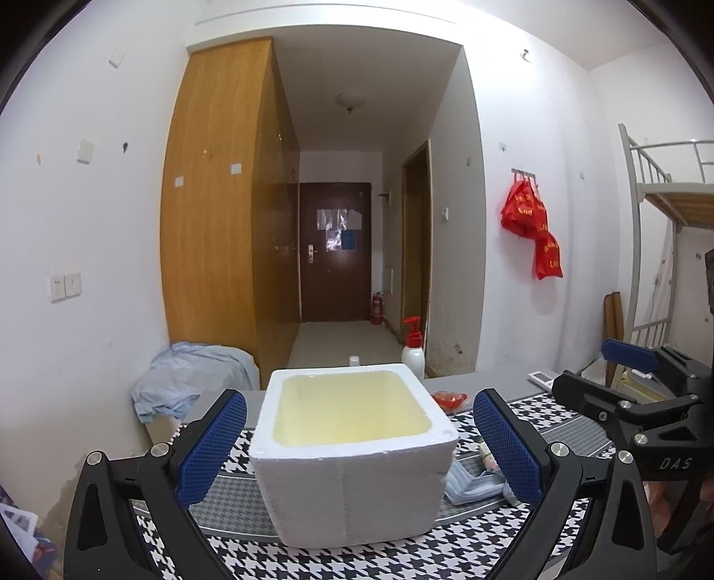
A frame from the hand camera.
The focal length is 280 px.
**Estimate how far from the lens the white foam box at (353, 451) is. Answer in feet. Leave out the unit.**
0.7

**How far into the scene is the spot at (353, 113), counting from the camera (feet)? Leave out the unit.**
7.8

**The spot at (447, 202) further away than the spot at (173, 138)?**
Yes.

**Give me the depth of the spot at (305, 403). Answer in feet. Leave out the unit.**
1.1

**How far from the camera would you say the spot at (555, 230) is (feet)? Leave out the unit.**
4.6

